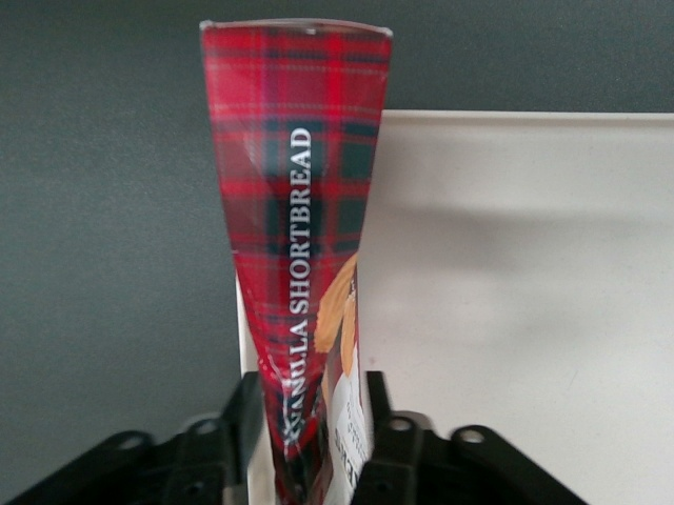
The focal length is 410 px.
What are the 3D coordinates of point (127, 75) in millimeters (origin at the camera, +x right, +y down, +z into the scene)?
(-101, -87, 193)

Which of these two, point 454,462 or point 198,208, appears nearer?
point 454,462

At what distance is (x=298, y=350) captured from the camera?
9.8cm

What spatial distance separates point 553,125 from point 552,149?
1.2cm

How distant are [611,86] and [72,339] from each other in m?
0.310

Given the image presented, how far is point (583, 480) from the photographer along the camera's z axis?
24.8 cm

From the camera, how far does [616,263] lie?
0.225 meters

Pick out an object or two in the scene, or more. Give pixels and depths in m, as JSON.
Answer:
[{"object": "red cookie box", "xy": [300, 211], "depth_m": 0.088}]

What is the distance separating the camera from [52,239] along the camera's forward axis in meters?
0.204

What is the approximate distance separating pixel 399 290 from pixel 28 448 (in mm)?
220

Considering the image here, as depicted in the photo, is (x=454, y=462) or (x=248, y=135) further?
(x=454, y=462)

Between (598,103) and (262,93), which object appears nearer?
(262,93)

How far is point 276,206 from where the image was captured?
0.087m

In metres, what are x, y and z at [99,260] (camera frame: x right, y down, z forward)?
(-0.123, 0.001, 0.207)

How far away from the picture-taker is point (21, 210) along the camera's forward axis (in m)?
0.200

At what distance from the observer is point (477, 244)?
0.218 metres

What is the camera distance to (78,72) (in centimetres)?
19.1

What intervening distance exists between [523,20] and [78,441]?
322 millimetres
